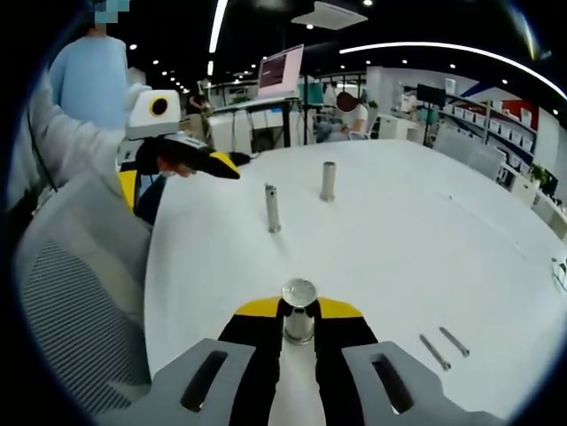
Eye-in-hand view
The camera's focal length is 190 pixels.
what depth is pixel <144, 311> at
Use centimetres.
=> 13.6
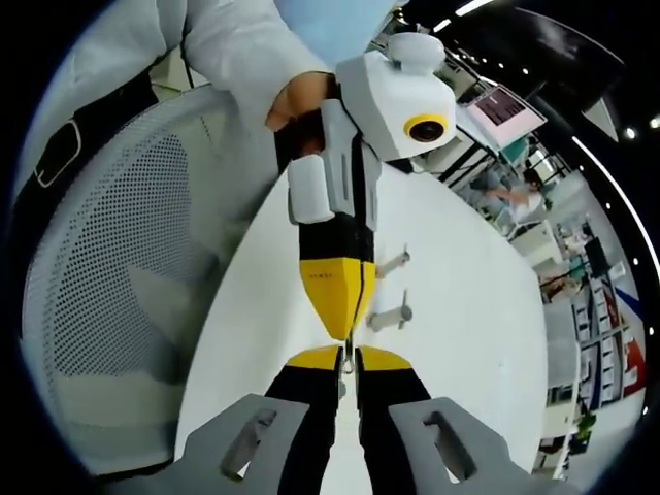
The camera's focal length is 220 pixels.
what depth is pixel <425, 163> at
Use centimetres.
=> 202.6
